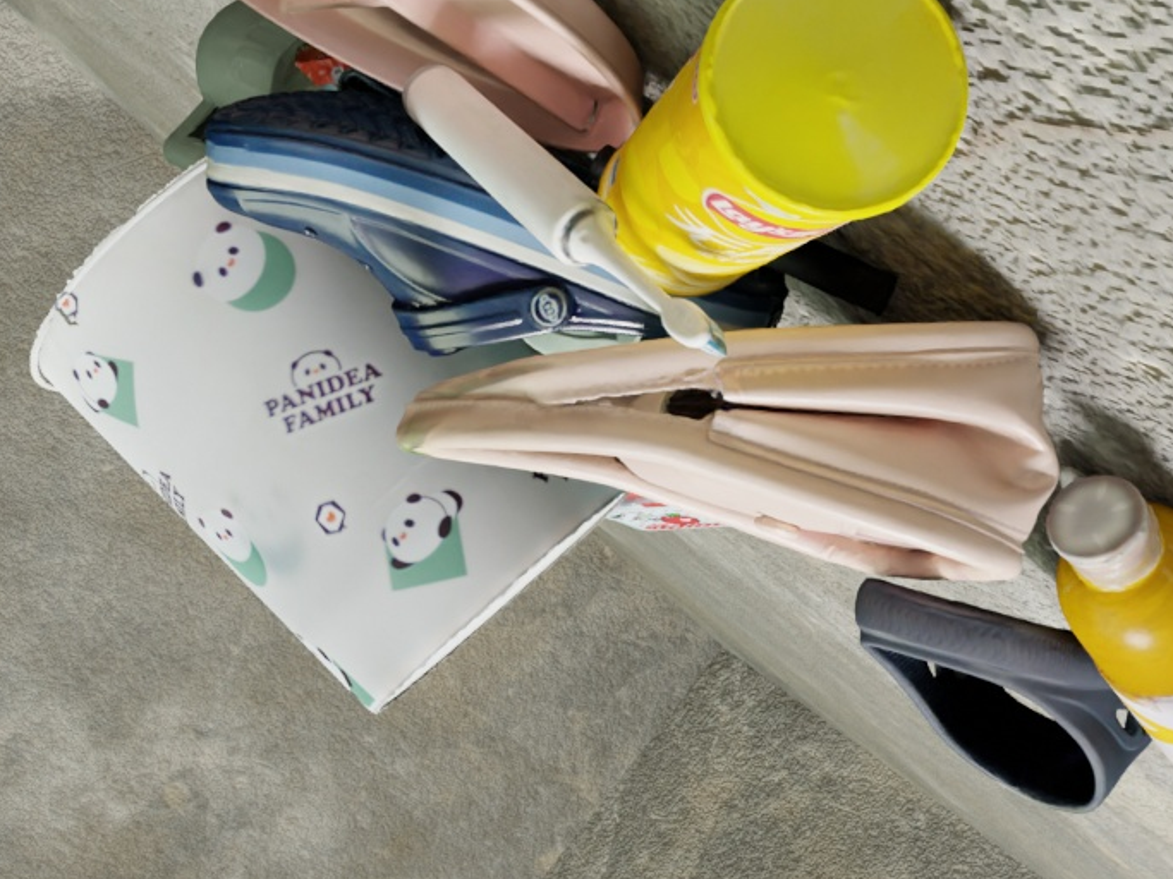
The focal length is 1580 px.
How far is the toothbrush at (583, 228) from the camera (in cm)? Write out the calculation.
Edges: (415, 73), (715, 356)
Real size across the view ≈ 14.7 cm
Size in the image = sqrt((715 - 415)^2 + (356 - 73)^2) = 412 px
Distance = focal length * real size / size in the image = 1580 * 14.7 / 412 = 56.4 cm
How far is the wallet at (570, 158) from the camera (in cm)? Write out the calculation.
Edges: (334, 82), (602, 167)
Real size across the view ≈ 14.3 cm
Size in the image = sqrt((602 - 334)^2 + (167 - 82)^2) = 281 px
Distance = focal length * real size / size in the image = 1580 * 14.3 / 281 = 80.4 cm
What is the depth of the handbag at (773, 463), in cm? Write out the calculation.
Edges: (398, 442), (1052, 442)
Real size across the view ≈ 25.4 cm
Size in the image = 1052 - 398 = 654 px
Distance = focal length * real size / size in the image = 1580 * 25.4 / 654 = 61.4 cm
